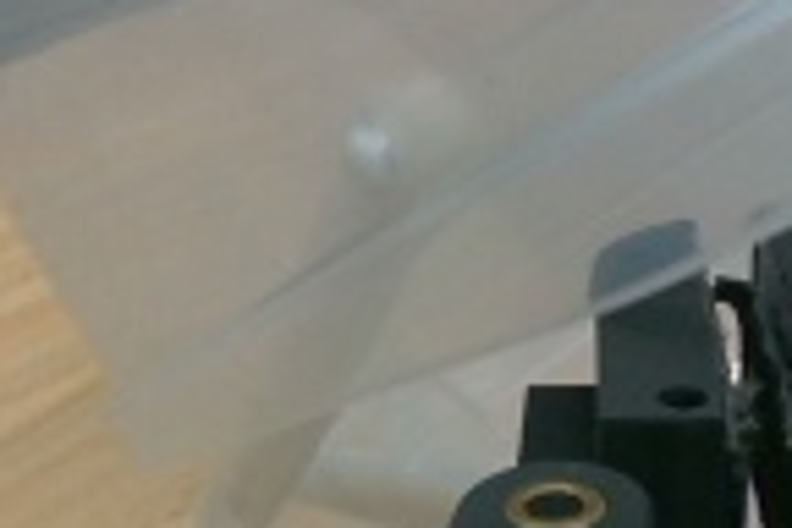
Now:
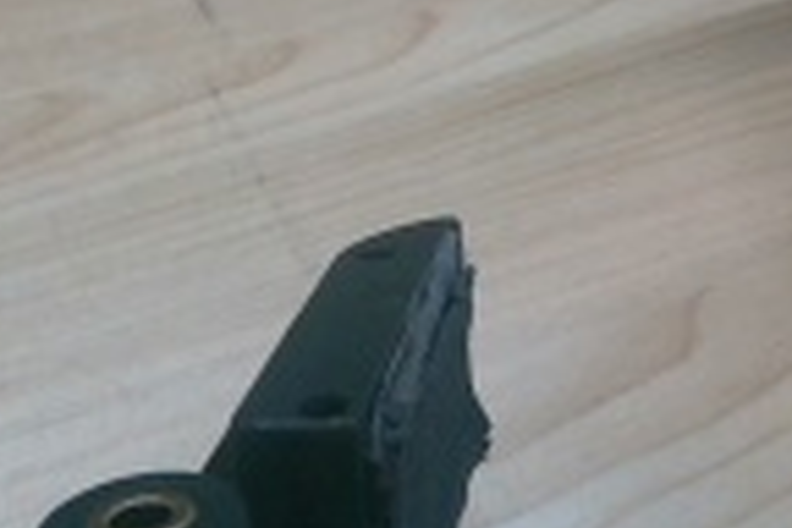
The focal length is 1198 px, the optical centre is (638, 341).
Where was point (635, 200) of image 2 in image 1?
out of view
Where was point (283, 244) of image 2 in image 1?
out of view
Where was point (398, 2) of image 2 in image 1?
out of view
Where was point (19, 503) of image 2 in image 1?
out of view
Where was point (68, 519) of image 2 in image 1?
on the gripper
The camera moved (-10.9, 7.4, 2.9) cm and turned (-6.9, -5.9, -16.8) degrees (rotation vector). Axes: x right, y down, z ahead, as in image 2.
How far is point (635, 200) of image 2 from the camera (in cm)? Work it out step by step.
Match in image 1: out of view, so can't triangulate
Depth by eye ≈ 26.0 cm
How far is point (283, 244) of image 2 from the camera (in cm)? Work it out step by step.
Match in image 1: out of view, so can't triangulate
Depth by eye ≈ 23.6 cm
